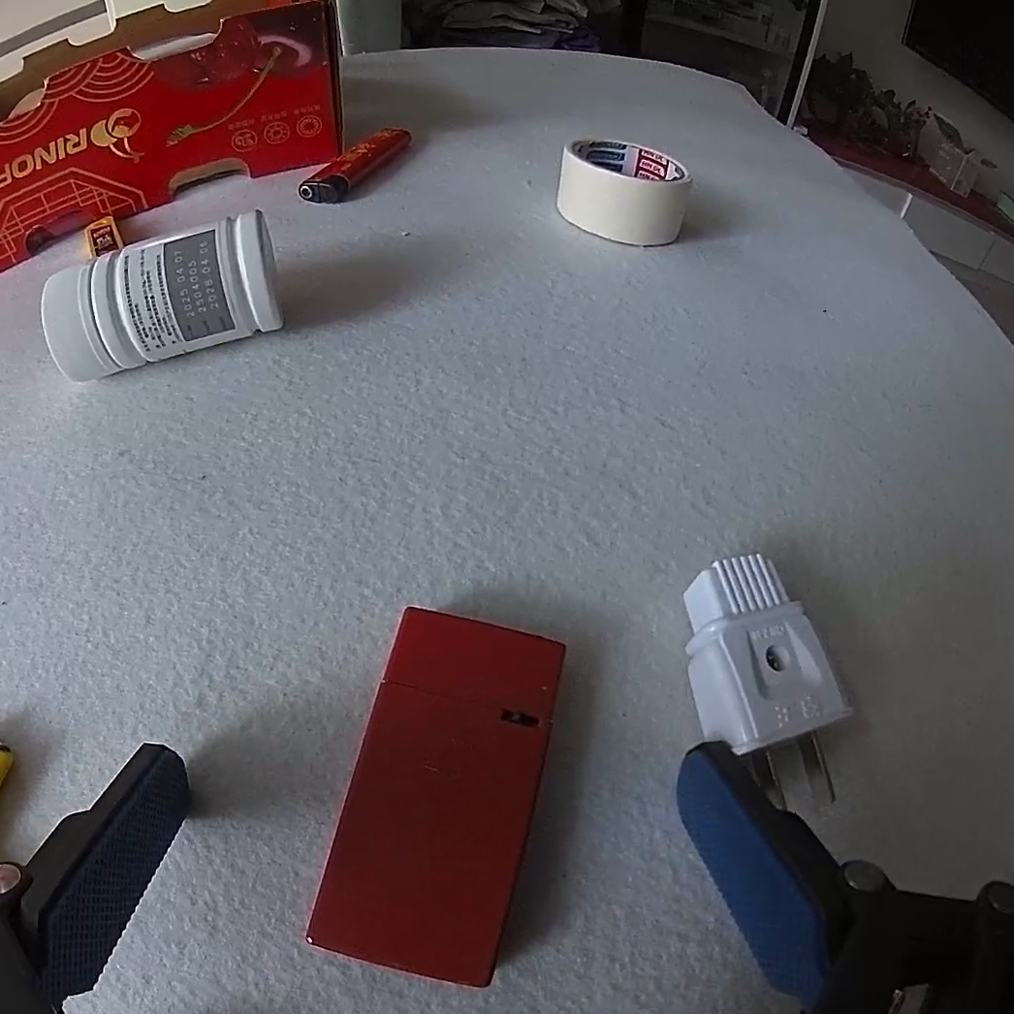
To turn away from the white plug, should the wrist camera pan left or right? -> left
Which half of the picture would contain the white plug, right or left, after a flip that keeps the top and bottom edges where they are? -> left
